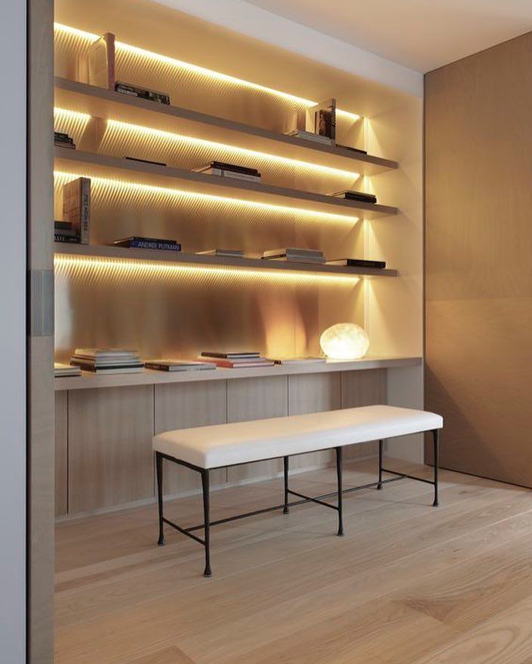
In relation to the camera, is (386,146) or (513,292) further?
(386,146)

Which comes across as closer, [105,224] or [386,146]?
[105,224]

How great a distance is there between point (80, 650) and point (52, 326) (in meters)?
1.04

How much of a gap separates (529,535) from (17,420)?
7.37 feet

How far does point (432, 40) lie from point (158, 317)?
2180 mm

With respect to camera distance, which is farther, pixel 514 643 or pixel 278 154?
pixel 278 154

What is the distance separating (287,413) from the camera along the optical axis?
3523 millimetres

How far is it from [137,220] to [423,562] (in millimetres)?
2106

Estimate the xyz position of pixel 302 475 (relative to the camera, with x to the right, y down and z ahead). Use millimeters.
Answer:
(214, 852, 3529)

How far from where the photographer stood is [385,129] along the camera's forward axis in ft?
13.1

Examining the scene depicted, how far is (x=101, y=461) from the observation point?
283cm

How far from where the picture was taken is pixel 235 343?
349 centimetres

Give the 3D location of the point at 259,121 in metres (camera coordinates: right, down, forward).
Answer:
(-0.04, -1.27, 3.59)

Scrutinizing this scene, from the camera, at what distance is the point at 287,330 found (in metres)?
3.74

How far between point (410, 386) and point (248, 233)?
1446 mm

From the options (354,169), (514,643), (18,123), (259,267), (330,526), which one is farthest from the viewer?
(354,169)

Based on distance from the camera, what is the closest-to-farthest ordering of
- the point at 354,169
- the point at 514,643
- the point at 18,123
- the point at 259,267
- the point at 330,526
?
1. the point at 18,123
2. the point at 514,643
3. the point at 330,526
4. the point at 259,267
5. the point at 354,169

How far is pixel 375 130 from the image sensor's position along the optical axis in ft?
13.4

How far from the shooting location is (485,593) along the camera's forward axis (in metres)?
1.99

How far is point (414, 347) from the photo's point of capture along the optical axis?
385 centimetres

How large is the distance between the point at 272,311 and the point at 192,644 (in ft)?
7.32

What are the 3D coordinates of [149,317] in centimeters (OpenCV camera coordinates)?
(-61, -8, 313)

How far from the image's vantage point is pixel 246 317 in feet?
11.6
